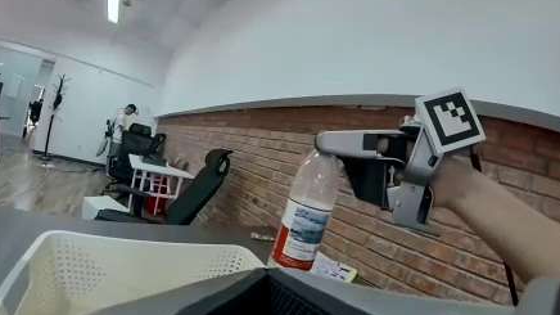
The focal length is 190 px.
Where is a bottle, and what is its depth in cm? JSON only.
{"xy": [307, 214], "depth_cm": 25.0}
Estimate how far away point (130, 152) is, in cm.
264.2
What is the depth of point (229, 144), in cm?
153.1
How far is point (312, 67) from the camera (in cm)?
85.6
